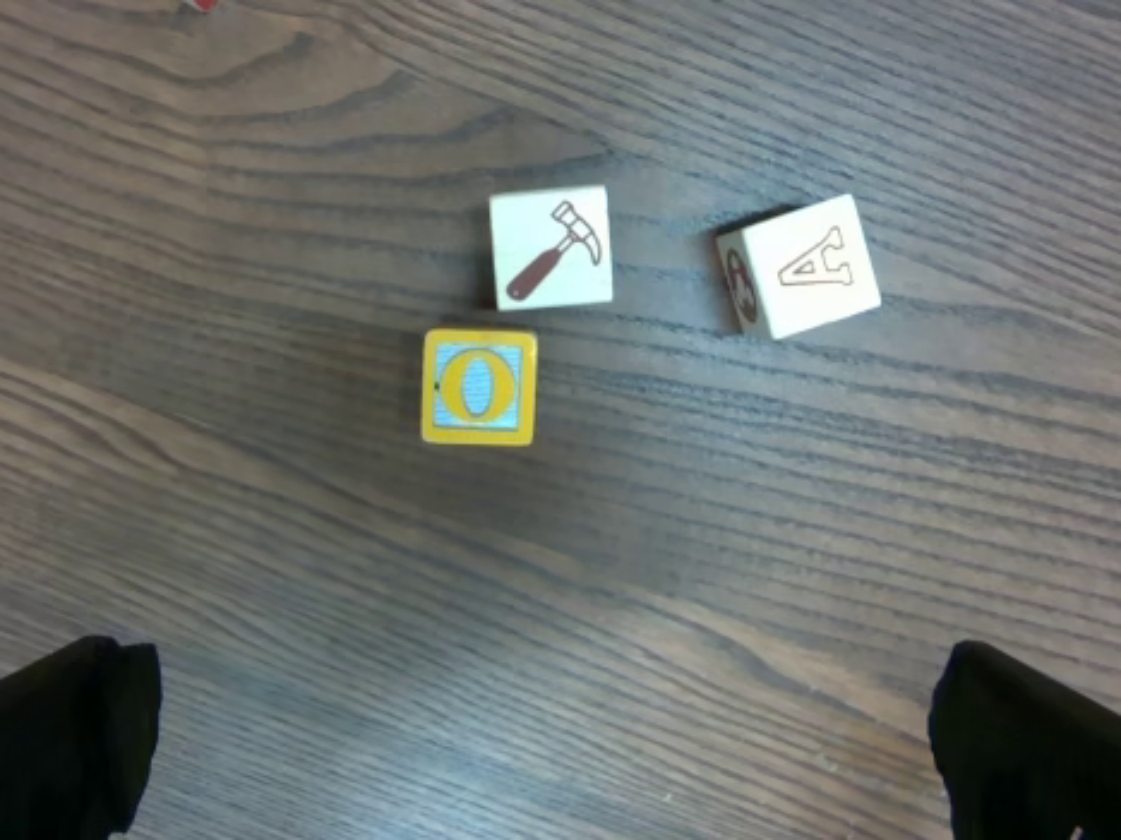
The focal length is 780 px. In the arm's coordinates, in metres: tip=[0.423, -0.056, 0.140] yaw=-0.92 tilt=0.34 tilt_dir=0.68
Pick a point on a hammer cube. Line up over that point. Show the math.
Hammer cube: pixel (553, 267)
Where the gripper would land: (517, 466)
Gap right in the image ≈ 0.009 m
Gap up in the image ≈ 0.058 m
Image right, in the arm's axes = (cos(yaw), sin(yaw)) = (cos(-0.92), sin(-0.92)) = (0.606, -0.796)
Image up, in the arm's axes = (-sin(yaw), cos(yaw)) = (0.796, 0.606)
Move = gap right × image right + gap up × image up = 0.009 × (0.606, -0.796) + 0.058 × (0.796, 0.606) = (0.052, 0.028) m
Goal = tip + move = (0.423, -0.056) + (0.052, 0.028) = (0.475, -0.028) m
Distance to move = √(0.052² + 0.028²) = 0.059 m
Lined up before the move (within 0.02 m)? 0.059 ≥ 0.02, so no
